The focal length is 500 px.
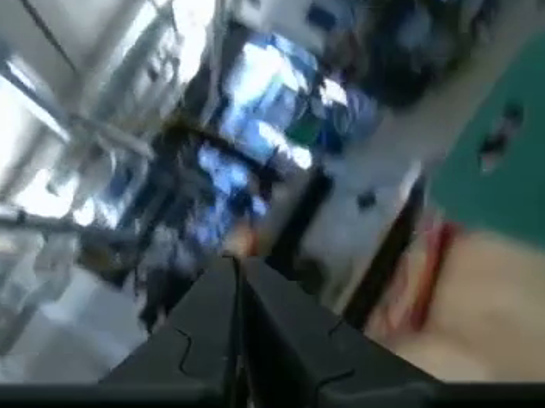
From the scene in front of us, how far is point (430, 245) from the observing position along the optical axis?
0.667 meters

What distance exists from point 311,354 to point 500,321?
18.10 inches

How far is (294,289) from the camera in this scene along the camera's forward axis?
0.091m

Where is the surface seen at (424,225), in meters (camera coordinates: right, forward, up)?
(0.204, 0.731, -0.029)

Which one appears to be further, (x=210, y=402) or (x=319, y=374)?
(x=319, y=374)

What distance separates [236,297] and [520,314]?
1.424 feet

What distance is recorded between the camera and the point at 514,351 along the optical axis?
1.440 ft

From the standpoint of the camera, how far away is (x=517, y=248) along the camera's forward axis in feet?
1.708

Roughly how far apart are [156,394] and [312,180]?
3.174 ft

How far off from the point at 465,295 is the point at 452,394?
0.550m

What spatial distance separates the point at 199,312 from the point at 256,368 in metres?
0.018

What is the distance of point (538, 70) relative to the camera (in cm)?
46.7

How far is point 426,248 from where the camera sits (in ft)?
2.215

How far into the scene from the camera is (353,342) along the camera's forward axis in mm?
72

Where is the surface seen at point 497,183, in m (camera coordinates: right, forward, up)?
(0.193, 0.474, 0.018)

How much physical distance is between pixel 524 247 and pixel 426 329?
135 millimetres

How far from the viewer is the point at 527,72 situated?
47.0cm

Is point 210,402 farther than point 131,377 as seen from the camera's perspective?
No

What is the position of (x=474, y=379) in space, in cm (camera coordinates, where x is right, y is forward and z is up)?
(17.2, 47.1, -15.1)

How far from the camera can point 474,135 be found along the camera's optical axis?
480mm
